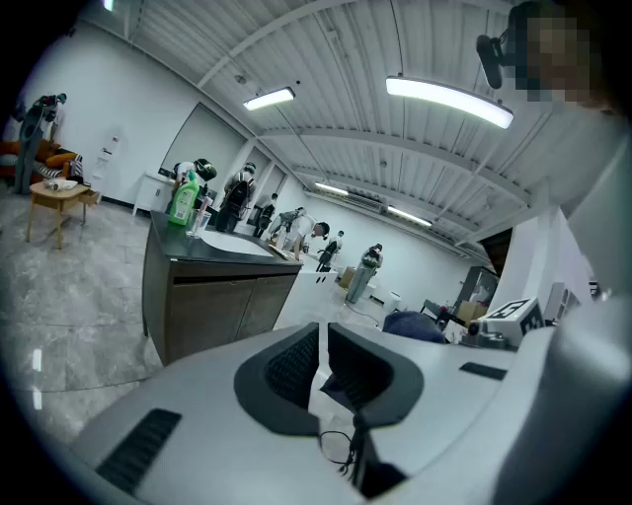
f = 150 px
how far is it pixel (383, 217) to the doors at (232, 310)
Tell me briefly. -> About 15 feet.
pixel (399, 217) further than 6 feet from cam -> Yes
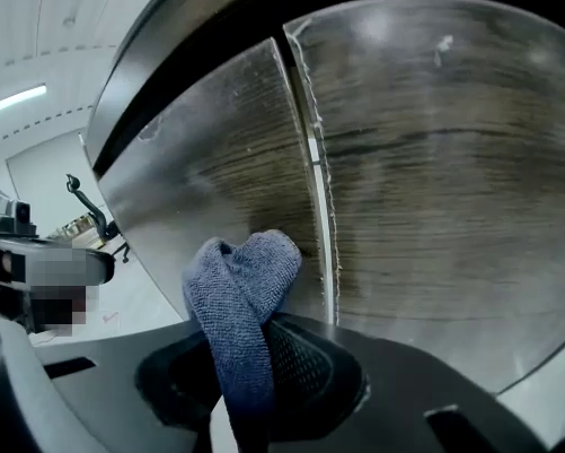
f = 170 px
how far is it pixel (273, 164) to pixel (139, 241)
Tell me briefly. -> About 1 foot.
pixel (284, 200) further than 0.1 feet from cam -> Yes
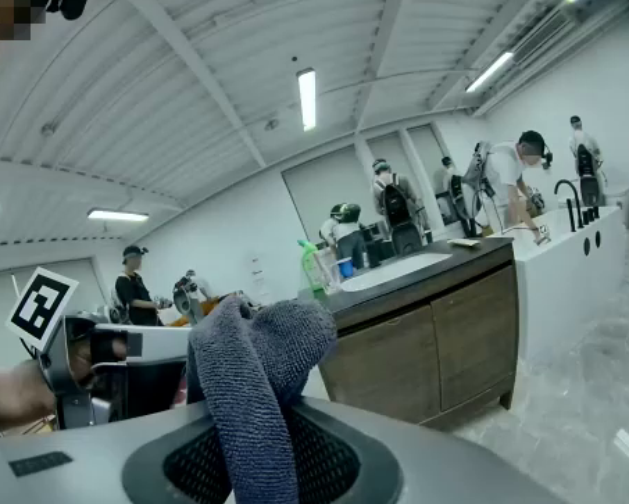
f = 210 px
how far is it the cabinet at (446, 342) to pixel (278, 129)
Tell me briefly. -> About 12 feet.
pixel (131, 336) further than 0.83 feet from cam -> No
